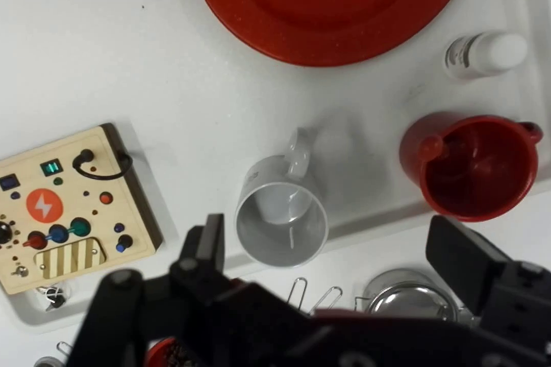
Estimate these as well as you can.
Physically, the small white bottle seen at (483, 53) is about 74 millimeters in length.
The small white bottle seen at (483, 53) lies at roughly 297 millimeters from the camera.
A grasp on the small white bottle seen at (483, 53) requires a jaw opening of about 36 millimeters.
